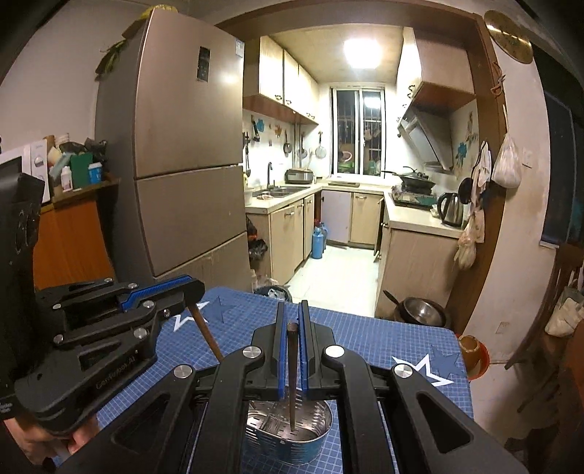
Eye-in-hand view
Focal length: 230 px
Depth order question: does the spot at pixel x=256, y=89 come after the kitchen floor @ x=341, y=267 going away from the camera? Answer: no
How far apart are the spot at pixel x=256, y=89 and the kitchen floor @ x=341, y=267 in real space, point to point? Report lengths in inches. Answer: About 75 in.
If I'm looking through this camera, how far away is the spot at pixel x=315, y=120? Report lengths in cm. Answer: It's 263 cm away.
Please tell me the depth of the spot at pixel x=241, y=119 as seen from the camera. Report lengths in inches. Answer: It's roughly 37 in from the lens.
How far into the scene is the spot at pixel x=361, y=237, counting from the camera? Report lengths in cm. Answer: Close to 278 cm.
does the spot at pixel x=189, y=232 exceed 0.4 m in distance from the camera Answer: yes
